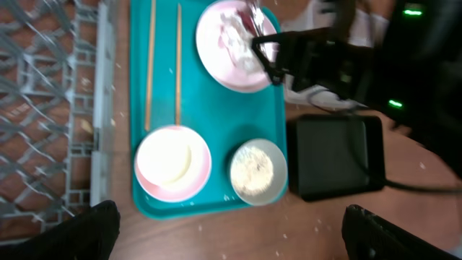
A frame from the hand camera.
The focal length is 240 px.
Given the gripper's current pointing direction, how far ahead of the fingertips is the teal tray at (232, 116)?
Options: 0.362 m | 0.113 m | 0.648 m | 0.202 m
0.362 m
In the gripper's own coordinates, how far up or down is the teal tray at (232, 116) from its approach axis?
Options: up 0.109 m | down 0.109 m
down 0.109 m
